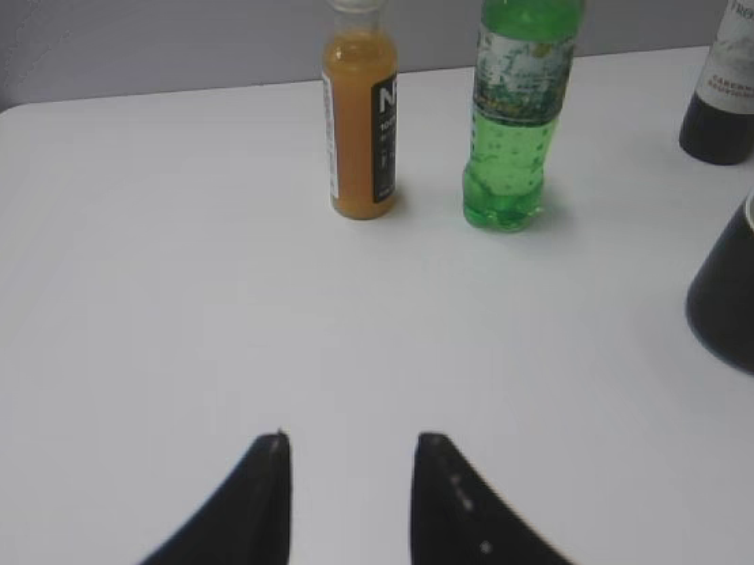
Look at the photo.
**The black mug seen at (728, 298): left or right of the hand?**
right

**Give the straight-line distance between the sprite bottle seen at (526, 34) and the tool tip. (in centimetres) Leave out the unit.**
33.1

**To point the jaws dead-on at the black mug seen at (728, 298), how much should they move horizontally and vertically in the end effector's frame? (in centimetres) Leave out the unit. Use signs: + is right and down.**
(21.4, 5.4)

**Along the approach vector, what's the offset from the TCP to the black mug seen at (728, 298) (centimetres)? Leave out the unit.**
25.4

